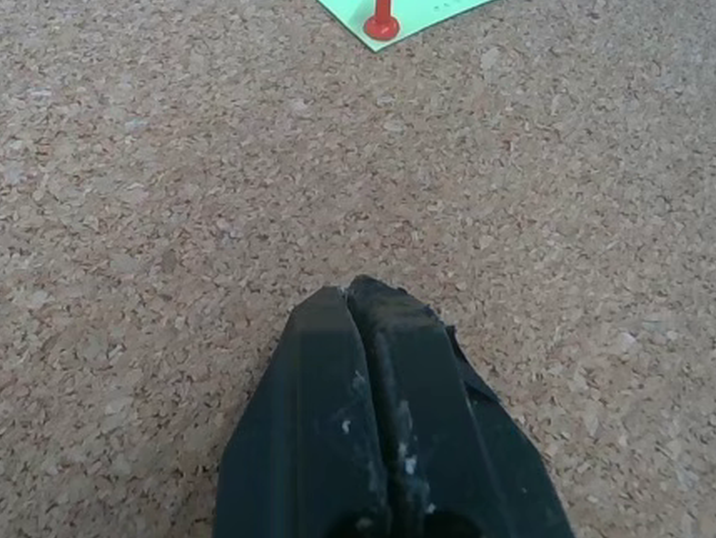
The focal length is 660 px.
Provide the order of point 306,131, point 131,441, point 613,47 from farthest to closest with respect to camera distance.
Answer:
point 613,47, point 306,131, point 131,441

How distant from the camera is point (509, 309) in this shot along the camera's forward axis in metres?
0.113

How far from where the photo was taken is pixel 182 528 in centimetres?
8.5

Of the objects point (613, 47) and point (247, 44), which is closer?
point (247, 44)

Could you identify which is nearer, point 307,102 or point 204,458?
point 204,458

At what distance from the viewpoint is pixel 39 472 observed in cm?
8.5

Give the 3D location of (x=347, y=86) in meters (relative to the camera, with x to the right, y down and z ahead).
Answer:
(-0.002, -0.037, 0.134)

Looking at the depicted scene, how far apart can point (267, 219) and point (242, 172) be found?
1.1cm

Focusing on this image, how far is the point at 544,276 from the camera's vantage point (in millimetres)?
117

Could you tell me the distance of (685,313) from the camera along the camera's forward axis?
0.390 ft

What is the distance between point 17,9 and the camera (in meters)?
0.129

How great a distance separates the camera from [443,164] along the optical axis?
5.01 inches

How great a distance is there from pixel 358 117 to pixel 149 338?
61 millimetres

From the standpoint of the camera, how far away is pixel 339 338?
7.9 cm

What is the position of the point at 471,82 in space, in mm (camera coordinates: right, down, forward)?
(24, -40, 141)

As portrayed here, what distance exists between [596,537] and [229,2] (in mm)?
123

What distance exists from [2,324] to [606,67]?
0.135 meters

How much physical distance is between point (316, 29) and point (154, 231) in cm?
6.3

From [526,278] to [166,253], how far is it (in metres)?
0.061

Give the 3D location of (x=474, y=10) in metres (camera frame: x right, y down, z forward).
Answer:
(0.027, -0.060, 0.155)

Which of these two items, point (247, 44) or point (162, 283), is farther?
point (247, 44)

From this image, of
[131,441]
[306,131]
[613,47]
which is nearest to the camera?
[131,441]

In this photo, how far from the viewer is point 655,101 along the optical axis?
148 mm
